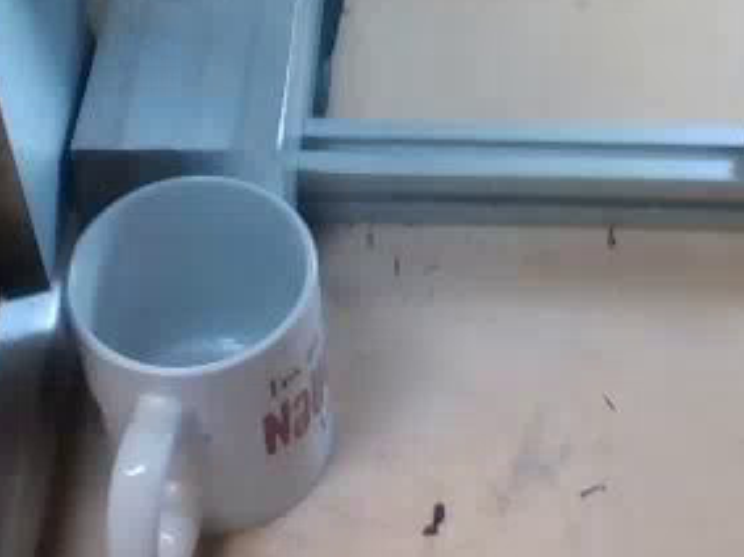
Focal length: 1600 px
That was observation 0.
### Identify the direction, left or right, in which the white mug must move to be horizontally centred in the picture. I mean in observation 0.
Right

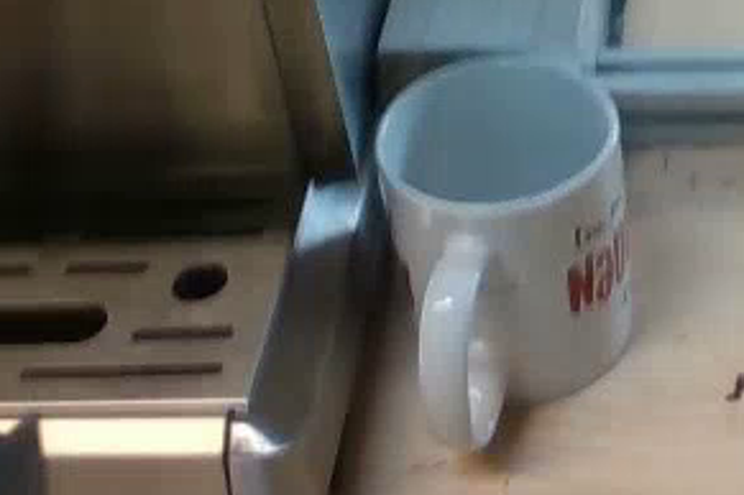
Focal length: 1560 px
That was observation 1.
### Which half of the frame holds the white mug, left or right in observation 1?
Right

